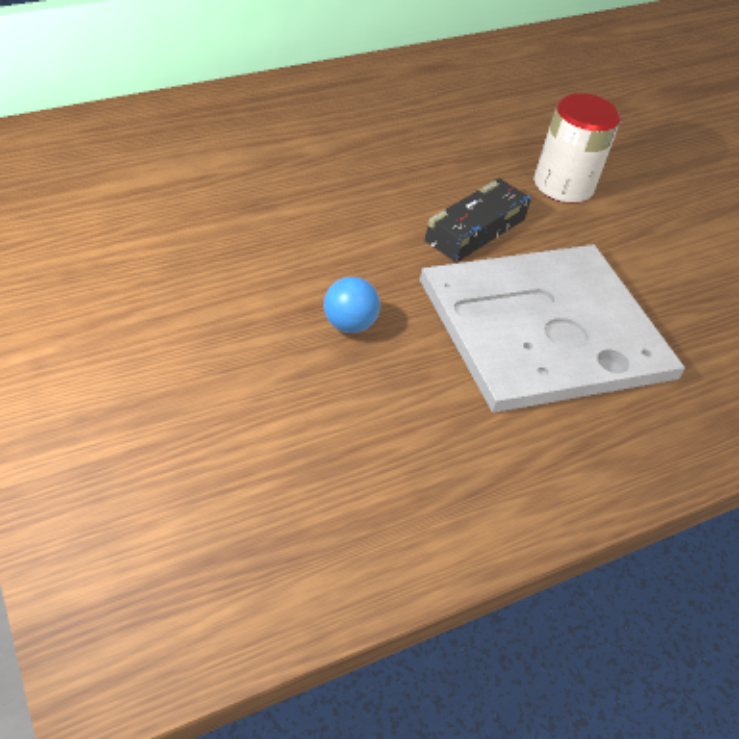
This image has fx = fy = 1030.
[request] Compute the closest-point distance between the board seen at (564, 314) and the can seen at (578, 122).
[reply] roughly 9.2 cm
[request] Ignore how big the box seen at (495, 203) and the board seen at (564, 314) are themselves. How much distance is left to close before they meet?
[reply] roughly 1.7 cm
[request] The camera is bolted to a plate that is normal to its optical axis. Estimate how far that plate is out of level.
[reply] roughly 44 degrees
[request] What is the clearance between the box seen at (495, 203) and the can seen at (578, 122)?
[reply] roughly 5.6 cm
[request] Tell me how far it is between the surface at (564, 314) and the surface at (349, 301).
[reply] roughly 23.7 cm
